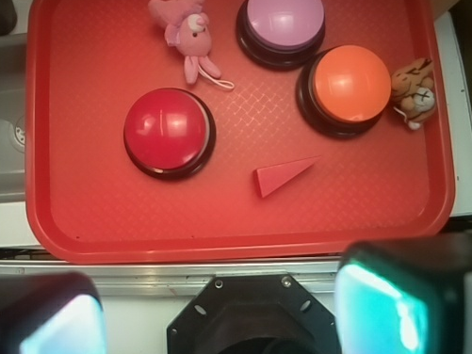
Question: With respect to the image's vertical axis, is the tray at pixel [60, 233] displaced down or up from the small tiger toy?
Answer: down

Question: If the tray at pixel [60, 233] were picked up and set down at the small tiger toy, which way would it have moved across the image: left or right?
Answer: right

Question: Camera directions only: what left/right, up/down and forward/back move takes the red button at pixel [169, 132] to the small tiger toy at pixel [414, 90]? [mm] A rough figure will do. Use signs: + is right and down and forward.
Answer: +223, -40, +5

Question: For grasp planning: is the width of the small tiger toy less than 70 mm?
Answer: yes

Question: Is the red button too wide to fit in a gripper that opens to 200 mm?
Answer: no

